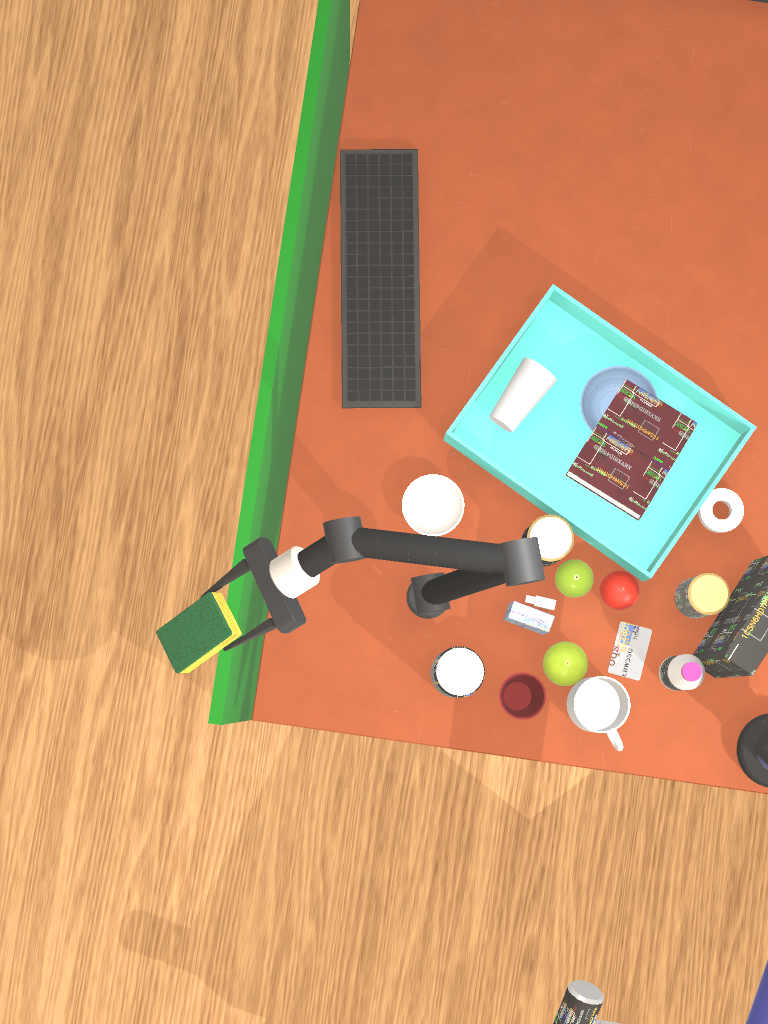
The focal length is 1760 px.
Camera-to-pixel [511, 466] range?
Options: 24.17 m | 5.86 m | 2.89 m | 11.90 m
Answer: 2.89 m
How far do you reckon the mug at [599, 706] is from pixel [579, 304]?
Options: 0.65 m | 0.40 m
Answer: 0.65 m
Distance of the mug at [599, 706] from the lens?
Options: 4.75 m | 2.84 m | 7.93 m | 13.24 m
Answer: 2.84 m
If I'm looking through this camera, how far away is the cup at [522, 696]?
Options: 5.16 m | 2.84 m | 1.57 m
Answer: 2.84 m
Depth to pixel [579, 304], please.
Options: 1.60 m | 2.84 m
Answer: 2.84 m
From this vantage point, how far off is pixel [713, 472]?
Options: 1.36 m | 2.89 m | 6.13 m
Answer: 2.89 m
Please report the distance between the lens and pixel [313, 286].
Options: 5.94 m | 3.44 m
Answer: 3.44 m
